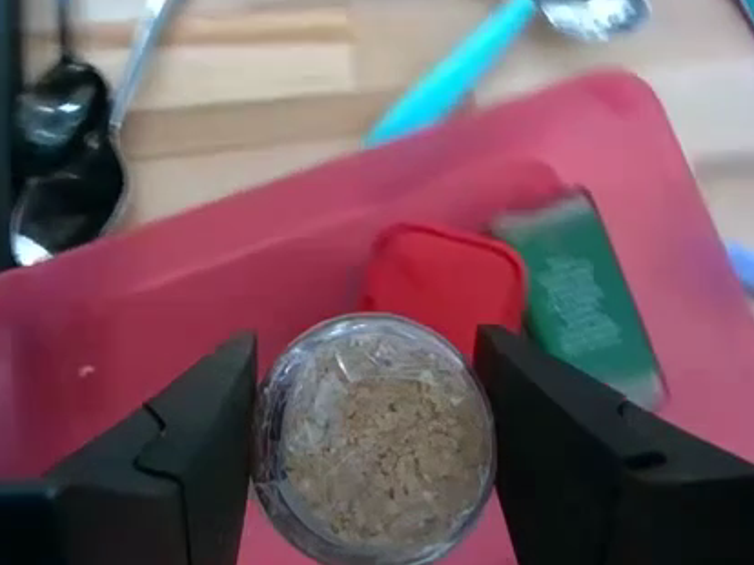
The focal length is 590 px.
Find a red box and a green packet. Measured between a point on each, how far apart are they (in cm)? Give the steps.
Red box: pixel (450, 272), depth ≈ 17.4 cm
Green packet: pixel (576, 297), depth ≈ 21.1 cm
Difference across the image ≈ 5.6 cm
Depth difference = 21.1 - 17.4 = 3.7 cm
Straight-line distance = √(difference across the image² + depth difference²) = √(5.6² + 3.7²) = 6.7 cm
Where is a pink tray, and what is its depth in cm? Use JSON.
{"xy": [175, 297], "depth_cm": 25.6}
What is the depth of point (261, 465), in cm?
8.5
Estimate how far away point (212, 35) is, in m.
0.272
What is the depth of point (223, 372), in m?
0.086
